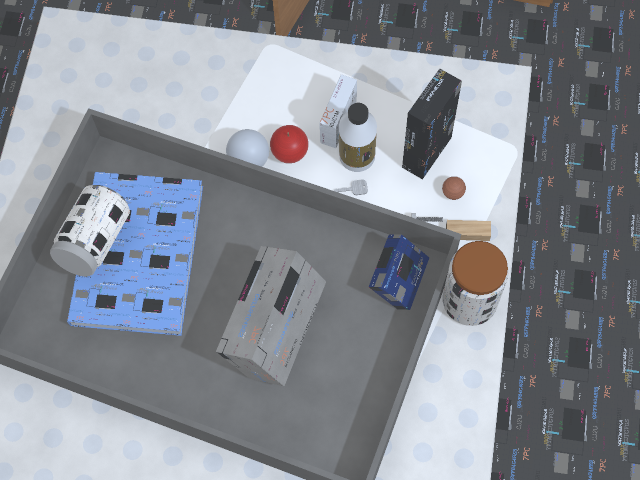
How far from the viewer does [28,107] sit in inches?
74.43

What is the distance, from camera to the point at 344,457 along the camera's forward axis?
1664 mm

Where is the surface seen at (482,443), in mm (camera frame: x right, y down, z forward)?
(231, 289, 1671)

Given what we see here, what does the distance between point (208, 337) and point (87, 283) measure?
7.79 inches

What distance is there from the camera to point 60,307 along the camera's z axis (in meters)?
1.76

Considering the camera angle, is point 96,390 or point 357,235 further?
point 357,235

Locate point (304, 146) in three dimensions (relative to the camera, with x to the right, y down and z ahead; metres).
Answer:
(-0.024, -0.144, 1.809)

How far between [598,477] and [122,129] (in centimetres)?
134.5

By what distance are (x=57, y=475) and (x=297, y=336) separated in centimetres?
39.2

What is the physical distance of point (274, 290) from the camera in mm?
1645

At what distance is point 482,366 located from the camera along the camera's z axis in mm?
1714

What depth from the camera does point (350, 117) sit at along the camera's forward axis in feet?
5.61

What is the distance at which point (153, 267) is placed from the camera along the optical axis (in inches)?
69.11

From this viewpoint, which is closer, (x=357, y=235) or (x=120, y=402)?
(x=120, y=402)

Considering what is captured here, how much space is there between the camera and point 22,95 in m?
1.90

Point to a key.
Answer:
[355,187]

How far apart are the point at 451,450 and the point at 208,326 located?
397mm
